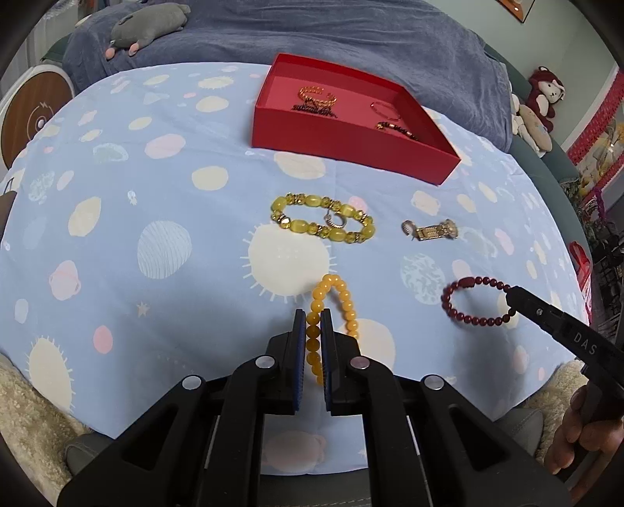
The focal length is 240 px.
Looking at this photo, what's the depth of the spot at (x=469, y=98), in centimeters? 85.5 cm
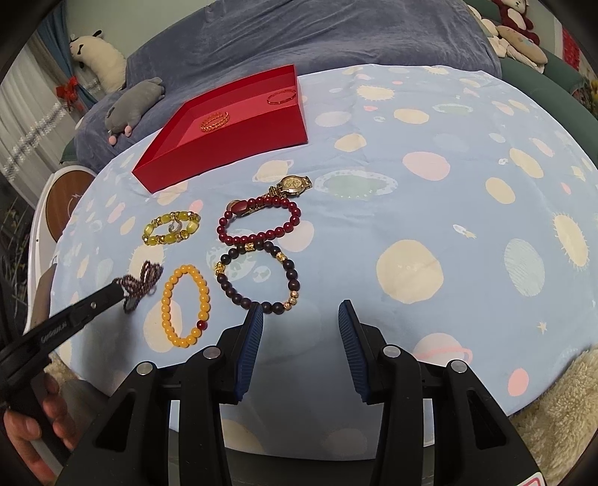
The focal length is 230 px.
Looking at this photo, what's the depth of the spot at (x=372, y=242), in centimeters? 15.9 cm
